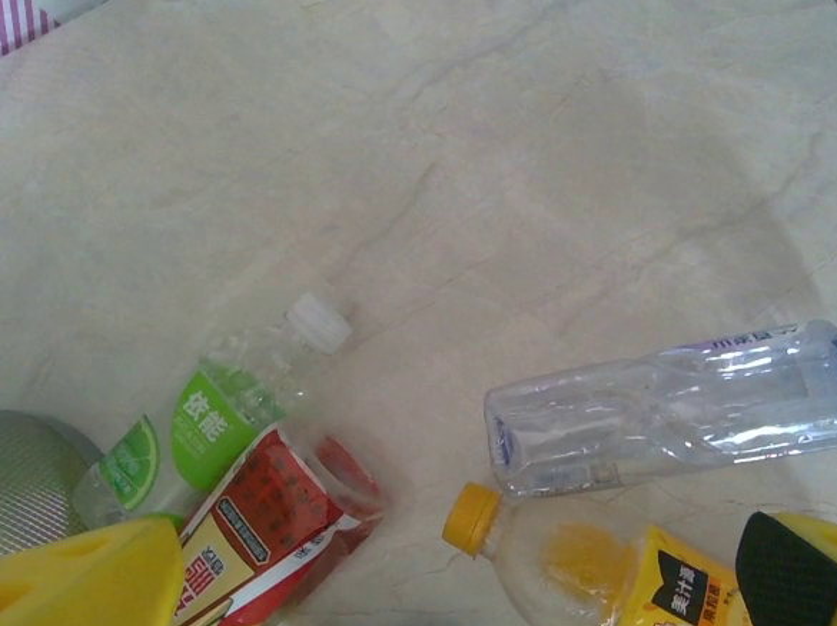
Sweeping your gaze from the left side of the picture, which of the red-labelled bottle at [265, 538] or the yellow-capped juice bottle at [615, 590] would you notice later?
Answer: the yellow-capped juice bottle
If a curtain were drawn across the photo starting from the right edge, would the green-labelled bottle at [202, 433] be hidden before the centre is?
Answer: no
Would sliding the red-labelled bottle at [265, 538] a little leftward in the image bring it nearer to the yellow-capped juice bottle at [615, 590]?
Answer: no
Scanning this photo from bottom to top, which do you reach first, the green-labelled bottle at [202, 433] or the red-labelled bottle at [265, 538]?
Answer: the red-labelled bottle
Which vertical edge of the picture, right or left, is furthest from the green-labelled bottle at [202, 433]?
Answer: right
